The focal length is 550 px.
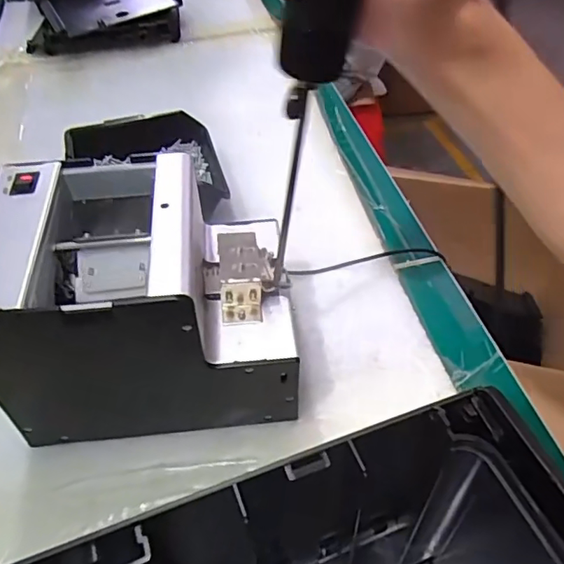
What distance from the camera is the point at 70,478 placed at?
1.161 ft

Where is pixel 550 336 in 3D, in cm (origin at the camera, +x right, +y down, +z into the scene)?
(55.4, 11.3, 114.8)

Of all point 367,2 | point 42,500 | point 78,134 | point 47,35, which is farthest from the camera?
point 47,35

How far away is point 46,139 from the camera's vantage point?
2.057 ft

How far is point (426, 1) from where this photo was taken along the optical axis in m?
0.211

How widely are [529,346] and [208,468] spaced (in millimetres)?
963

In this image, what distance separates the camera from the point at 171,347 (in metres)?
0.302

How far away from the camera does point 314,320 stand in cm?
43.1

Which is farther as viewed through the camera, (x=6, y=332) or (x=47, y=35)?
(x=47, y=35)

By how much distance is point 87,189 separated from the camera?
357 mm

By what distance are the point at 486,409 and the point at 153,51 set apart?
689 mm

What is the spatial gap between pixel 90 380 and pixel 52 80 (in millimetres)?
518

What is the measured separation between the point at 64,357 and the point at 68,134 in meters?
0.282

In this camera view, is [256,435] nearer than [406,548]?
No

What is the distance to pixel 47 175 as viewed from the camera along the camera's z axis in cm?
33.6

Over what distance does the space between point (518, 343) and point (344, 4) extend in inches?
41.76

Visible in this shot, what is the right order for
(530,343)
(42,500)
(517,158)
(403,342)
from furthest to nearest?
1. (530,343)
2. (403,342)
3. (42,500)
4. (517,158)

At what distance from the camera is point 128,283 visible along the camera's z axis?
32.2cm

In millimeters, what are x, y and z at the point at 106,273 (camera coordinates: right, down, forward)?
(-104, -5, 323)

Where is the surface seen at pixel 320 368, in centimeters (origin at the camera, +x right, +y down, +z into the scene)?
(2.8, 6.3, 40.3)

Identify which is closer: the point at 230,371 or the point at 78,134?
the point at 230,371

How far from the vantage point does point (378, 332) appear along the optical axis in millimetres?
426

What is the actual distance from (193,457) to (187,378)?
0.064m
